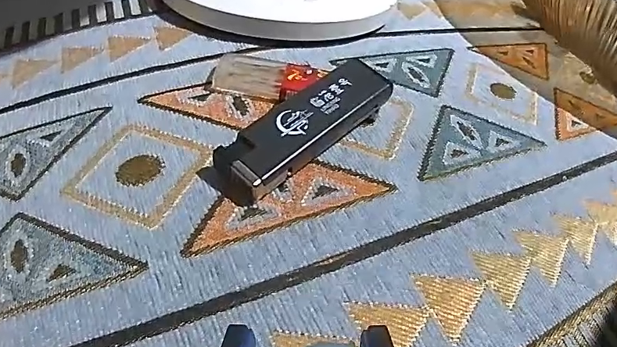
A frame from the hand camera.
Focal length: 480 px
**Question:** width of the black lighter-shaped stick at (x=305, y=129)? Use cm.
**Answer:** Maybe 2.6 centimetres.

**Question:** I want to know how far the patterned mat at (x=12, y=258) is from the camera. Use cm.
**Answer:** Close to 14.4 centimetres.

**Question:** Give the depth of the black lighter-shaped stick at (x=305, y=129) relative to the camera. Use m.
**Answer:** Close to 0.180 metres.

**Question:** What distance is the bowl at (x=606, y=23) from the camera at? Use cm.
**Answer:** Its depth is about 22.6 centimetres.

